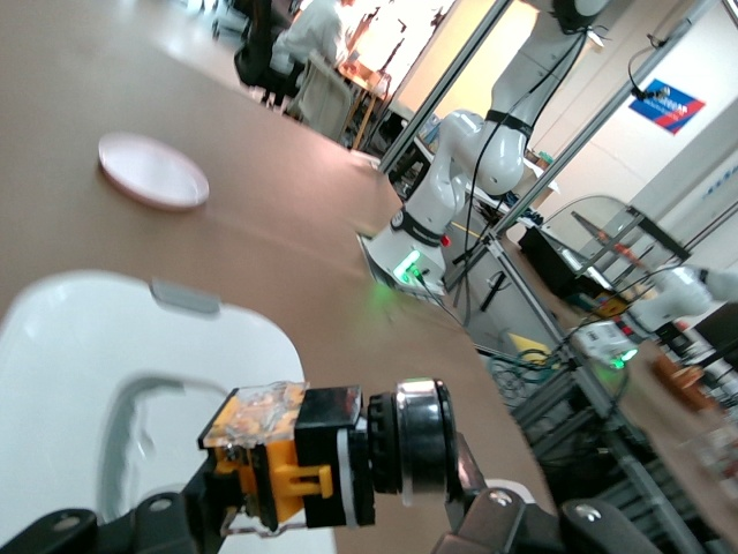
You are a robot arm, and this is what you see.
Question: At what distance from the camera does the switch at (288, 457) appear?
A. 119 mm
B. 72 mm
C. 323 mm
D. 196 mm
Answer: A. 119 mm

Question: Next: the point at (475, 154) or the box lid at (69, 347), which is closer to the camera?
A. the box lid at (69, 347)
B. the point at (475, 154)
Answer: A. the box lid at (69, 347)

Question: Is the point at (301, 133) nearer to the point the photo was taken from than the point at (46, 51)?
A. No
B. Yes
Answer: A. No

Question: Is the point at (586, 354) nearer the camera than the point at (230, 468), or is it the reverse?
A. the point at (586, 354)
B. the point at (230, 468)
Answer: B. the point at (230, 468)

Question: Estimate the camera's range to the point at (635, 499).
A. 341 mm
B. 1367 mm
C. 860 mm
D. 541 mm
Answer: B. 1367 mm

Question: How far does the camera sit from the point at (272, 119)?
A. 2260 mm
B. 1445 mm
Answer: B. 1445 mm

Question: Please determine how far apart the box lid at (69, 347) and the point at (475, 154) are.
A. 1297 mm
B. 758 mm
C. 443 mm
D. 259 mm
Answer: B. 758 mm

